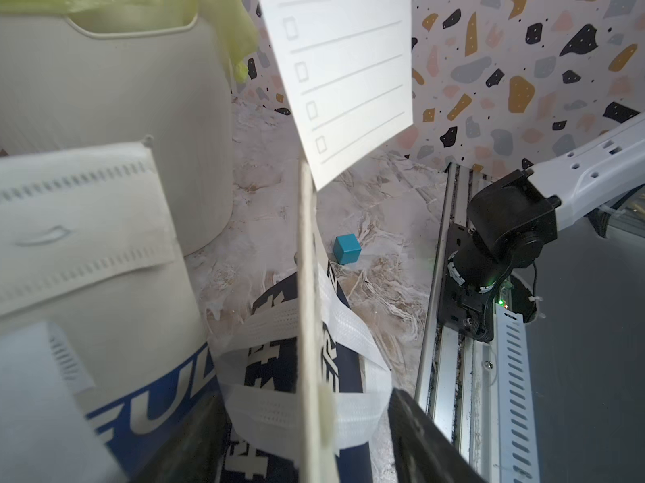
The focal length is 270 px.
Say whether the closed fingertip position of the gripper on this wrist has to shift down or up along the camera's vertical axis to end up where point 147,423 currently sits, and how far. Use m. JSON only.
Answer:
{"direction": "down", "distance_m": 0.021}

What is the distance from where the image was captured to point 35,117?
0.640 feet

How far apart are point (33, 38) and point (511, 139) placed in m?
0.69

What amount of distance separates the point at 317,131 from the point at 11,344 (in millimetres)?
105

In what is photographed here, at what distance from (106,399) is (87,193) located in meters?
0.07

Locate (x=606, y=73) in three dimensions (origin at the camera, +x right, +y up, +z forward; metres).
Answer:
(0.449, 0.250, 0.469)

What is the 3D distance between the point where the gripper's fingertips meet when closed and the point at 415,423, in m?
0.04

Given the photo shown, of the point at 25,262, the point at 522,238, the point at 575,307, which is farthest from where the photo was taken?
the point at 575,307

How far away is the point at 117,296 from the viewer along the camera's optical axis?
0.269ft

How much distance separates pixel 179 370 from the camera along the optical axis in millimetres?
113

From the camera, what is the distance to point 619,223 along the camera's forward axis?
0.60 m

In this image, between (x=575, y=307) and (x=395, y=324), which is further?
(x=575, y=307)

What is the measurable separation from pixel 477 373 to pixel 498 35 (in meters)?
0.51

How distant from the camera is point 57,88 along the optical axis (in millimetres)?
183

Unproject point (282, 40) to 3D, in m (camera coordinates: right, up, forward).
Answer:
(-0.012, 0.056, 0.082)

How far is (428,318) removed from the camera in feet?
1.22

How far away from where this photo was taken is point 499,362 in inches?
13.75

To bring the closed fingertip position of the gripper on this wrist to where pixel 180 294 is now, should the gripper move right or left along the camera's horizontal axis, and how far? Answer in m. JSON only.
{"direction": "left", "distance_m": 0.048}

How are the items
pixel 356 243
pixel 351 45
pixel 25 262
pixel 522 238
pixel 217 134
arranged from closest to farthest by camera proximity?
pixel 25 262 < pixel 351 45 < pixel 217 134 < pixel 522 238 < pixel 356 243

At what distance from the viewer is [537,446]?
11.63 inches

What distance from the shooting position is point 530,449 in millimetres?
292

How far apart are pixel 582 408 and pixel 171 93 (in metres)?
0.54

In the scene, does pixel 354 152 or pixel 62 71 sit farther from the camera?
pixel 62 71

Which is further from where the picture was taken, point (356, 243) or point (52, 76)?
point (356, 243)

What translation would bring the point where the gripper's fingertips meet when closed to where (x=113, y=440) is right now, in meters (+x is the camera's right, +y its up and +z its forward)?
(-0.079, -0.021, 0.008)

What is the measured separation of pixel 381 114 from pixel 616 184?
312 mm

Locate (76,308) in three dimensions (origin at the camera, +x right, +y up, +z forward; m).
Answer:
(-0.074, -0.019, 0.076)
